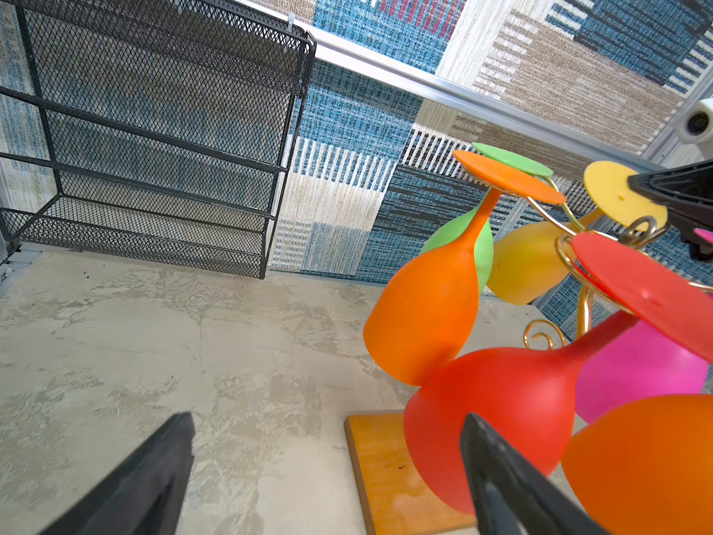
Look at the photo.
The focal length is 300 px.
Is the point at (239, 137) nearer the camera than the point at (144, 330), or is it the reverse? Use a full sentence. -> When the point at (239, 137) and the point at (144, 330) are compared by distance to the camera, the closer is the point at (144, 330).
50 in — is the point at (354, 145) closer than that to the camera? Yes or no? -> yes
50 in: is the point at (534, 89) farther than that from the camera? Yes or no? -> no
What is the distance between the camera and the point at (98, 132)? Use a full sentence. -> The distance between the lens and the point at (98, 132) is 15.4 in.
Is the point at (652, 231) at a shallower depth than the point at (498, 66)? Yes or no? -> yes
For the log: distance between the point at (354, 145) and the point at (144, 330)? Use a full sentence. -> The distance separating the point at (354, 145) and the point at (144, 330) is roughly 17.2 in.
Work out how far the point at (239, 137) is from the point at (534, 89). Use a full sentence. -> The real-world distance between the point at (239, 137) and the point at (534, 89) is approximately 20.8 in.
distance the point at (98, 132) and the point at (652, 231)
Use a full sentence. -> The Euclidean distance from the point at (98, 132) to the point at (652, 231) measures 26.0 in.
